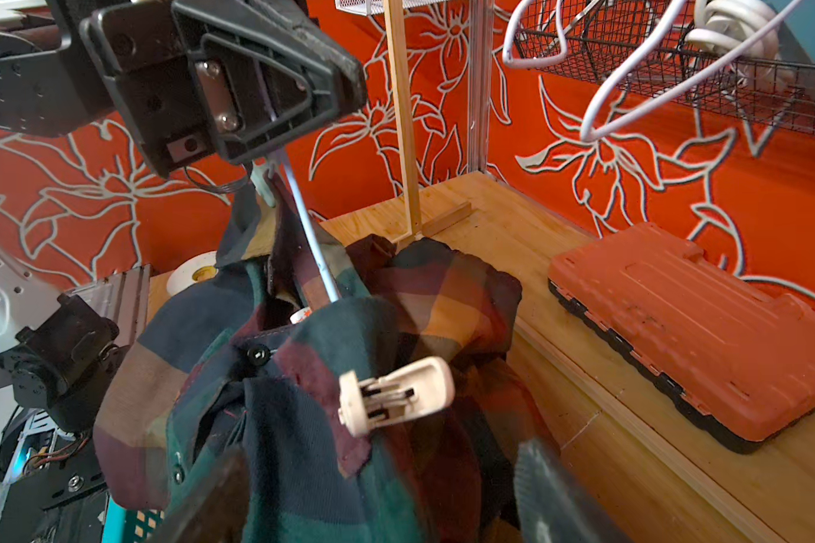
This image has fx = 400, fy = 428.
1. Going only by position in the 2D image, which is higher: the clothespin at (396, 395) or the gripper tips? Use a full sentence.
In the 2D image, the clothespin at (396, 395) appears higher than the gripper tips.
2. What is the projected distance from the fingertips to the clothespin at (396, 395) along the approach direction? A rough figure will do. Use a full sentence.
Measured along the approach axis, the fingertips are short of the clothespin at (396, 395) by 1 in.
